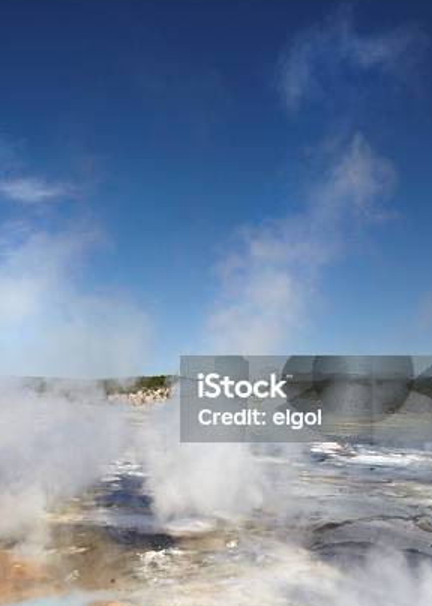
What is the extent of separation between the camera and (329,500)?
17287 millimetres

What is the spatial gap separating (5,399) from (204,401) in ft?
29.8

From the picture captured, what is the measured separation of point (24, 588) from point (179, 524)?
15.6 ft

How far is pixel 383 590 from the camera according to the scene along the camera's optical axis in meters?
10.3

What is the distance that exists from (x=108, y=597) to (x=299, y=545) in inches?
186

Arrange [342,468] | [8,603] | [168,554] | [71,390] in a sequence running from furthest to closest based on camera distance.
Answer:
[71,390] → [342,468] → [168,554] → [8,603]

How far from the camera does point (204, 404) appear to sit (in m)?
25.3

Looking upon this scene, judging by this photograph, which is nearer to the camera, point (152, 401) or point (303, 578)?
point (303, 578)

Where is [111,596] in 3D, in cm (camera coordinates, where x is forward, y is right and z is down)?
(990, -174, 491)

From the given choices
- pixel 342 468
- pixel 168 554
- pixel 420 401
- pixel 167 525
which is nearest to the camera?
pixel 168 554

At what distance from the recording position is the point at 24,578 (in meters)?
10.8

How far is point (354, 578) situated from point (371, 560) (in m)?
1.05

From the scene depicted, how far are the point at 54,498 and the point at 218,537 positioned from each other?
18.4ft

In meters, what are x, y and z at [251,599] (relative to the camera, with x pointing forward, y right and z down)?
(9.83, 0.61, 4.96)

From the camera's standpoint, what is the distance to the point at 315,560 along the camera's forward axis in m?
11.9

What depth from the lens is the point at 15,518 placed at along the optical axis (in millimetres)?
14384

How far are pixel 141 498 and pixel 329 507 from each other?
5.46 meters

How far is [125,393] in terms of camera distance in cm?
5739

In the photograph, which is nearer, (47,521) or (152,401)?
(47,521)

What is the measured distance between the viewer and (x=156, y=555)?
12.0 meters

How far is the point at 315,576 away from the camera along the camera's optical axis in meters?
10.9

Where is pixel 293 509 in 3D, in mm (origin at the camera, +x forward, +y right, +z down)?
(16042, 2175, 5740)

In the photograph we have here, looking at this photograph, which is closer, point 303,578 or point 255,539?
point 303,578
